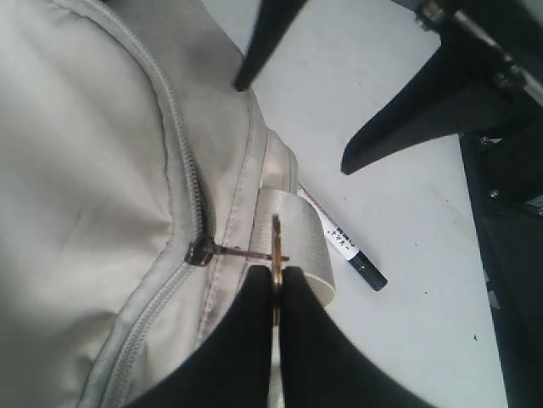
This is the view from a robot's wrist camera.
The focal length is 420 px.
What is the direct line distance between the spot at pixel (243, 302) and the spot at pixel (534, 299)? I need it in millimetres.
407
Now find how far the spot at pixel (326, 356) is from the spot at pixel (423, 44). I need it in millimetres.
573
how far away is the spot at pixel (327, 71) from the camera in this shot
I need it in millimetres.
464
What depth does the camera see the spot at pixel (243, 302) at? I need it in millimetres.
93
